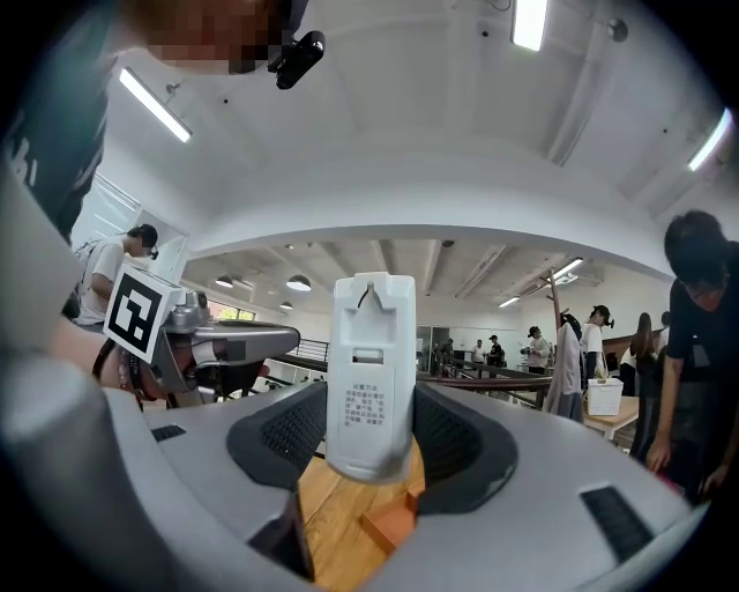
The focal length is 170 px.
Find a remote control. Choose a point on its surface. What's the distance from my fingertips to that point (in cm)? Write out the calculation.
Where the fingertips would meet: pixel (360, 379), depth ≈ 10.7 cm
Remote control: pixel (372, 376), depth ≈ 9.1 cm
Ahead = object depth - fingertip depth = 9.1 - 10.7 = -1.6 cm
Right of the fingertips ≈ 0.7 cm
Down from the fingertips ≈ -1.0 cm
Straight-line distance = √(ahead² + right² + down²) = √((-1.6)² + 0.7² + (-1.0)²) = 2.0 cm
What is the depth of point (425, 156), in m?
1.619
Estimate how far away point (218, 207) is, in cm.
231.5
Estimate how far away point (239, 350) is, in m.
0.134
